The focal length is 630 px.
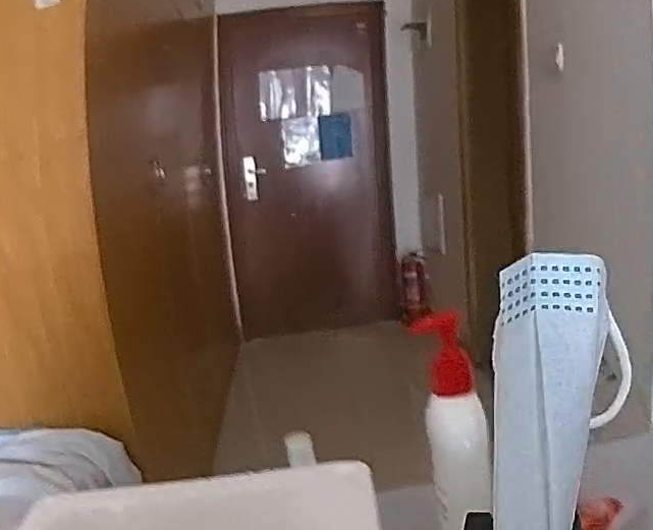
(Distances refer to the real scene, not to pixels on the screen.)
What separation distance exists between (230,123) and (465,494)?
361.7 cm

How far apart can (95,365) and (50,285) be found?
211 mm

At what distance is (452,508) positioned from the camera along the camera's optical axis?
0.376 metres

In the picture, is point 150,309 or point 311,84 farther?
point 311,84

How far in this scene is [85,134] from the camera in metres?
1.305

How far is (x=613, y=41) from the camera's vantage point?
1.416 m

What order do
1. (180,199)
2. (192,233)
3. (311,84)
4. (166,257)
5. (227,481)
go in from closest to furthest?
(227,481), (166,257), (180,199), (192,233), (311,84)

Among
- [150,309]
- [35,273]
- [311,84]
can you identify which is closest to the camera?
[35,273]

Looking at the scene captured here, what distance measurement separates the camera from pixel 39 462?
4.043 feet

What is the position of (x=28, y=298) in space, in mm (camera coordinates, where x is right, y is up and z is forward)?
(-706, -47, 1348)

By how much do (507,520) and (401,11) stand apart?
4002mm

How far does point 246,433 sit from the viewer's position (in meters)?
2.573

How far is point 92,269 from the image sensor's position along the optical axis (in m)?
1.351

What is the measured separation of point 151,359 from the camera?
1700 mm

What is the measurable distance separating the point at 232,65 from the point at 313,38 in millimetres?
509

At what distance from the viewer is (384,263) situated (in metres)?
3.960

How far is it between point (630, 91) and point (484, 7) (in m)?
1.456

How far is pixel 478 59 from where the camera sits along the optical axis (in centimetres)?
267.6

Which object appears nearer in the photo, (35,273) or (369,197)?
(35,273)

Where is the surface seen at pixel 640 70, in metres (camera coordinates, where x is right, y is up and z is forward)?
(0.701, 0.488, 1.304)

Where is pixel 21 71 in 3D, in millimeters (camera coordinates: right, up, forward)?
(-719, 449, 1268)

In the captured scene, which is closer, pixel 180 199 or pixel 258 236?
pixel 180 199

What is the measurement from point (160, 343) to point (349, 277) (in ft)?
7.273
